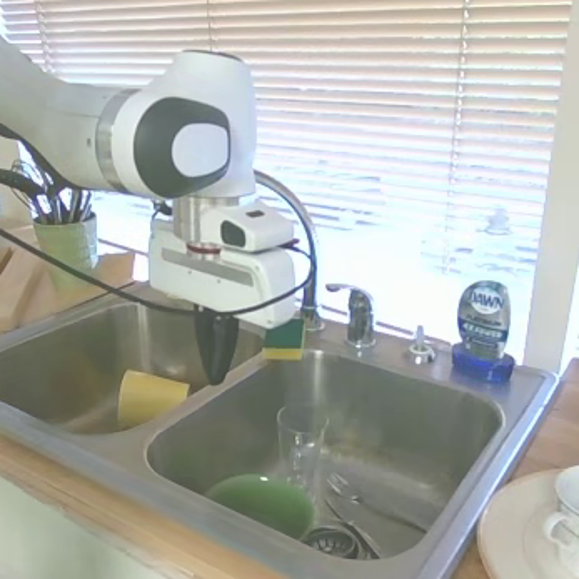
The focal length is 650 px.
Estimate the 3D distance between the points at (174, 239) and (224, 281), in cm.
8.4
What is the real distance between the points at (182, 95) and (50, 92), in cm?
12.2
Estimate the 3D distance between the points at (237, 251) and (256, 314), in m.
0.067
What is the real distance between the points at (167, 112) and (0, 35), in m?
0.144
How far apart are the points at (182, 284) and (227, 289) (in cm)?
7.3
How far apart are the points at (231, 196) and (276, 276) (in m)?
0.091
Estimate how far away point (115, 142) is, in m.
0.547
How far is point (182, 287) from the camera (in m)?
0.729
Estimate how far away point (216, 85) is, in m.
0.593
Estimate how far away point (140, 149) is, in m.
0.538
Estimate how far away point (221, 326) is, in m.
0.715
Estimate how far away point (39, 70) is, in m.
0.565
